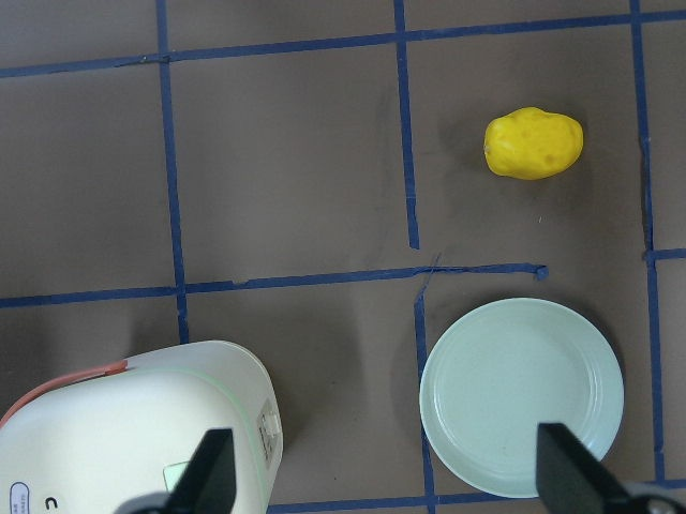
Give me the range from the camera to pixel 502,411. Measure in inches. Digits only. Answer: 19.7
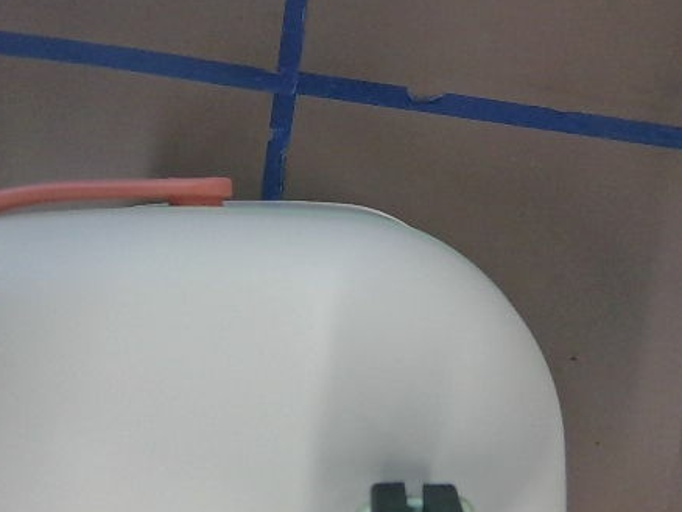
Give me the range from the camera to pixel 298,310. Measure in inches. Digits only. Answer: 6.4
